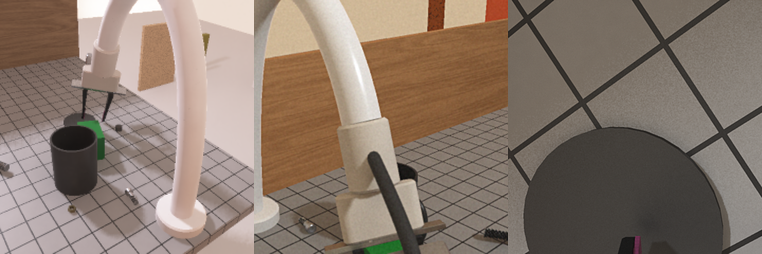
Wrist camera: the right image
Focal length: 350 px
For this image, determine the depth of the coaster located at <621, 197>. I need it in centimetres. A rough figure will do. The depth is 14 centimetres.
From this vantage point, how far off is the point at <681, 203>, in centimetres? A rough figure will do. Roughly 14 centimetres from the viewpoint.
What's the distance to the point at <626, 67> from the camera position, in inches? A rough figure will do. I'd say 6 inches.
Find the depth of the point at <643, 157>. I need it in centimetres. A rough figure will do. It's roughly 14 centimetres from the lens.
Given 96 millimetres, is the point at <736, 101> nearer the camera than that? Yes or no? no
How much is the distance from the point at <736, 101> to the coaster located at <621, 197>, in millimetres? Roughly 61 millimetres.
